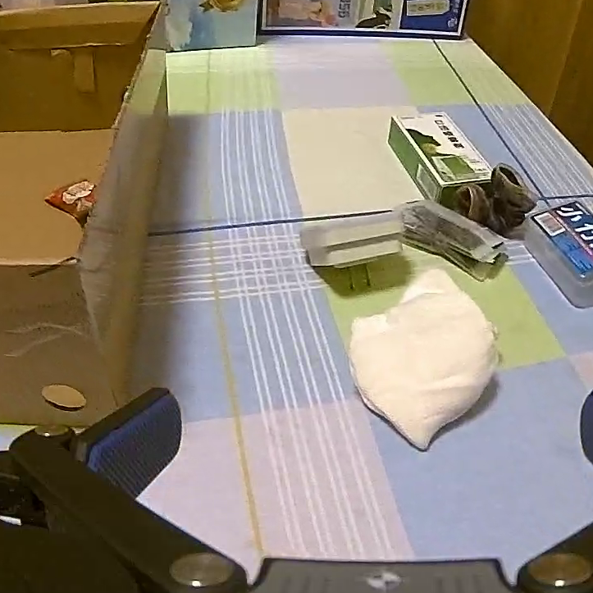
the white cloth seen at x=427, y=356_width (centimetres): 9
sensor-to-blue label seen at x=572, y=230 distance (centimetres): 46
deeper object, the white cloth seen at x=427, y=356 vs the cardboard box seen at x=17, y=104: cardboard box
